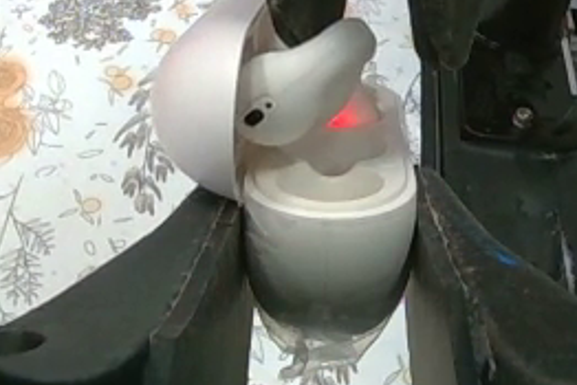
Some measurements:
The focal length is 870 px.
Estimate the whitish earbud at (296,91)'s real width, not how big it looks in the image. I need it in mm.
Probably around 11 millimeters.
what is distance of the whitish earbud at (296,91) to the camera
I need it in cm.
Around 11.5 centimeters.
